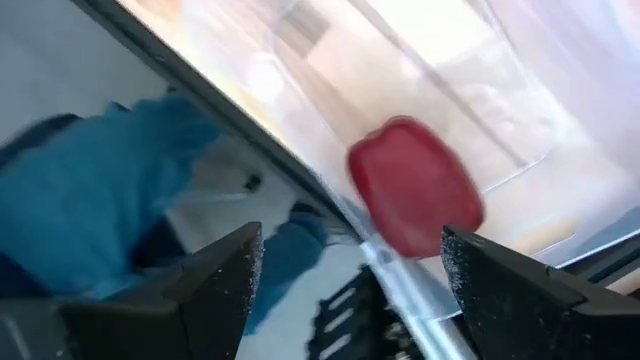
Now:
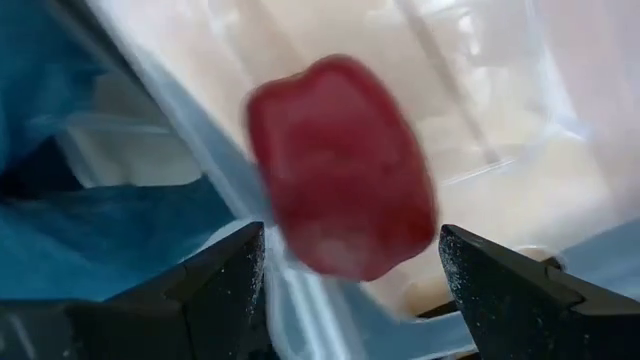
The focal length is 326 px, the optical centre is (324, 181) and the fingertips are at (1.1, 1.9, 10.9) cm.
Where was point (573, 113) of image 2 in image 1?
[573, 123]
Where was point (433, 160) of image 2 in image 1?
[476, 174]
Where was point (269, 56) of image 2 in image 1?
[351, 126]
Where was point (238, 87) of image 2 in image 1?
[337, 151]
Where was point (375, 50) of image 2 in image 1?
[416, 105]
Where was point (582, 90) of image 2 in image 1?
[575, 105]
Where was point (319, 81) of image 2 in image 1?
[389, 135]
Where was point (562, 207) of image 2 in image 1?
[589, 194]
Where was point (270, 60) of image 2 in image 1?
[352, 129]
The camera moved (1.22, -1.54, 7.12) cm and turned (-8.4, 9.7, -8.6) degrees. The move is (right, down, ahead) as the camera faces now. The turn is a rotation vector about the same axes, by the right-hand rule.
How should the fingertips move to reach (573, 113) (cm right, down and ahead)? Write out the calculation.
Match in image 1: (573, 123)
Lens distortion: small
Corrected for the turn = (573, 123) rotated by (8.4, -9.7, 8.6) degrees = (509, 113)
Shift in x = 509 - 573 = -64 px
Pixels from centre = 509 - 324 = 185 px
Depth = (focal length * move right - pixels from centre * move ahead) / shift = (326 * 1.22 - 185 * 7.12) / (-64) = (397.72 - 1317.2) / (-64) = -919.48 / (-64) = 14.4 cm
Right of the camera: about 11.2 cm
Down from the camera: about -3.1 cm
Offset = (right, down, depth) - fingertips = (11.2, -3.1, 14.4) - (1.1, 1.9, 10.9) = (10.1, -5.0, 3.5) cm
Between the fingers? no
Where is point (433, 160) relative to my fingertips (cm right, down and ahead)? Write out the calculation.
Match in image 1: (476, 174)
Lens distortion: small
Corrected for the turn = (476, 174) rotated by (8.4, -9.7, 8.6) degrees = (417, 145)
Shift in x = 417 - 433 = -16 px
Pixels from centre = 417 - 324 = 93 px
Depth = (focal length * move right - pixels from centre * move ahead) / shift = (326 * 1.22 - 93 * 7.12) / (-16) = (397.72 - 662.16) / (-16) = -264.44 / (-16) = 16.5 cm
Right of the camera = (x - centre x) * depth / focal length = (433 - 324) * 16.5 / 326 = 5.5 cm
Down from the camera = (y - centre y) * depth / focal length = (160 - 181) * 16.5 / 326 = -1.1 cm
Offset = (right, down, depth) - fingertips = (5.5, -1.1, 16.5) - (1.1, 1.9, 10.9) = (4.4, -3.0, 5.6) cm
Between the fingers? no
